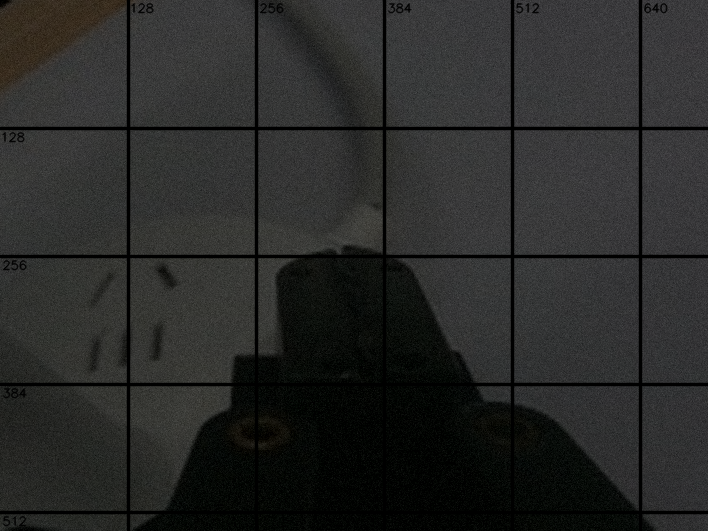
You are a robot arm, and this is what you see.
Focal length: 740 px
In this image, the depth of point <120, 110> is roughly 221 millimeters.
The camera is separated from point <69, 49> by 248 millimeters.
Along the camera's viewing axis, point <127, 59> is 235 millimeters out.
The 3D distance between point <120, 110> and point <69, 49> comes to 47 millimeters.
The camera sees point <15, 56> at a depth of 257 millimeters.
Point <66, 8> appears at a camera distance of 290 millimeters.
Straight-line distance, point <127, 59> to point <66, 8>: 80 millimeters.
